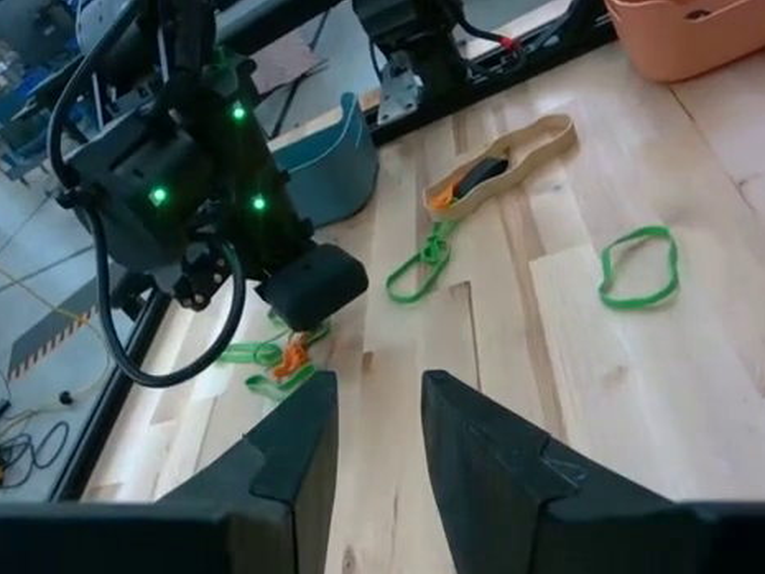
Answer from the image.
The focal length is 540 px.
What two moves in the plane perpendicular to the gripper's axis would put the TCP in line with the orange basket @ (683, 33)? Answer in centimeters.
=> Right by 25.3 cm, then up by 10.8 cm.
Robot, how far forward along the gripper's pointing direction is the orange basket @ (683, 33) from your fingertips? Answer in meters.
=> 0.346 m.
